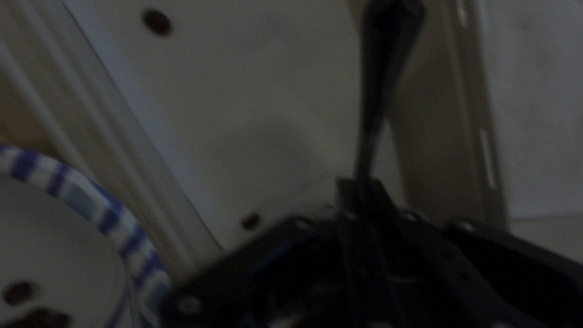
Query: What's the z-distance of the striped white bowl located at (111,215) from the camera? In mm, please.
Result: 129 mm
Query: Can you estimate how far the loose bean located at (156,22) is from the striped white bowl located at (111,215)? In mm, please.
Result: 83 mm
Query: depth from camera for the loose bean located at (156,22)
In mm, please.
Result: 150 mm
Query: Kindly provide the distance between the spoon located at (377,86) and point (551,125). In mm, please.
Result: 176 mm
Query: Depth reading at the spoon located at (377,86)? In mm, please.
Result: 125 mm
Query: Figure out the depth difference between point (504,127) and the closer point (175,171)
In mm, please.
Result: 49 mm
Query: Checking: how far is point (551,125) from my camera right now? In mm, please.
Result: 229 mm
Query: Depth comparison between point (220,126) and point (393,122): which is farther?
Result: Point (393,122)
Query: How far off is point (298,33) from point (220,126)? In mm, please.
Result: 59 mm
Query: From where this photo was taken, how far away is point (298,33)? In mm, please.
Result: 168 mm
